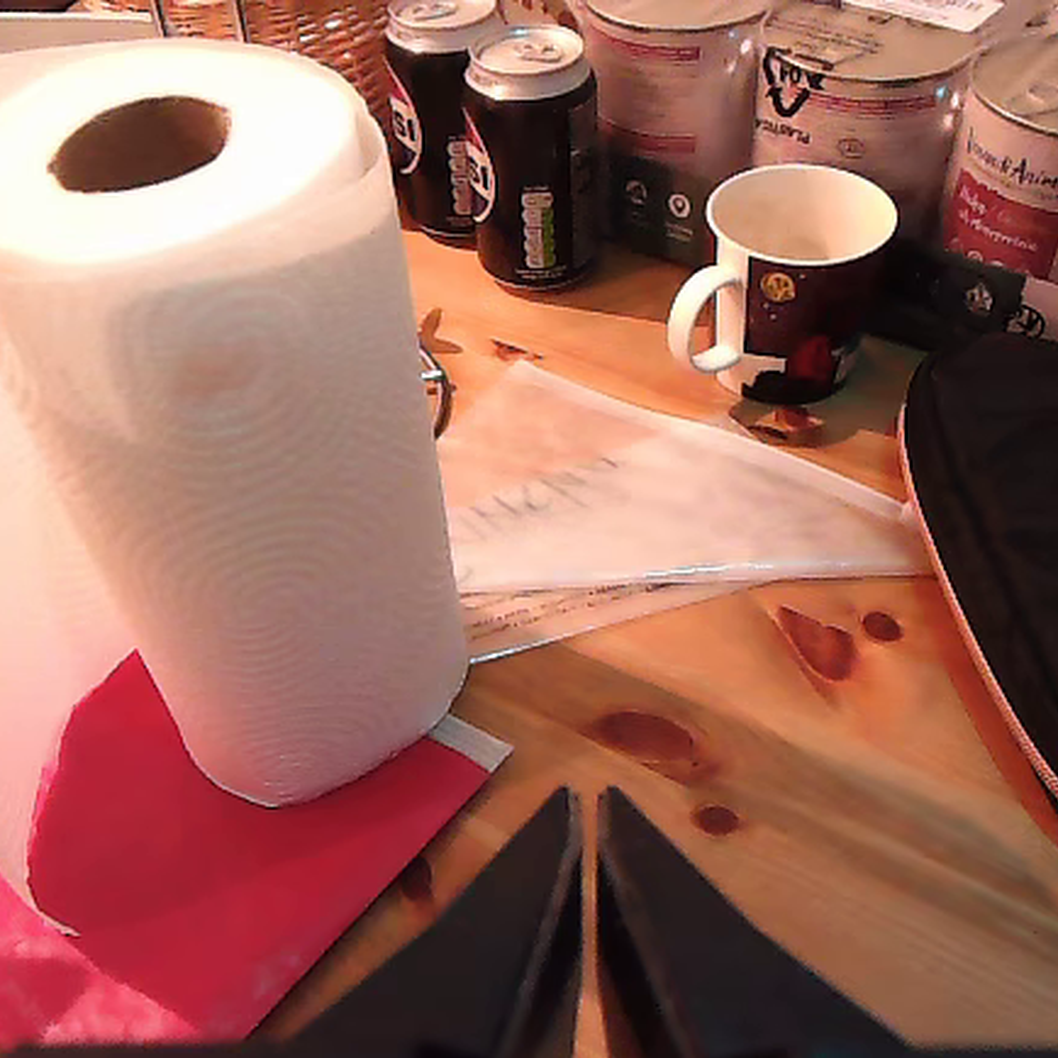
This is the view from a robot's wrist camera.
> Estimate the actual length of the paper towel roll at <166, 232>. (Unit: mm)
About 221 millimetres.
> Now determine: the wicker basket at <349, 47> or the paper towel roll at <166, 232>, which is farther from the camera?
The wicker basket.
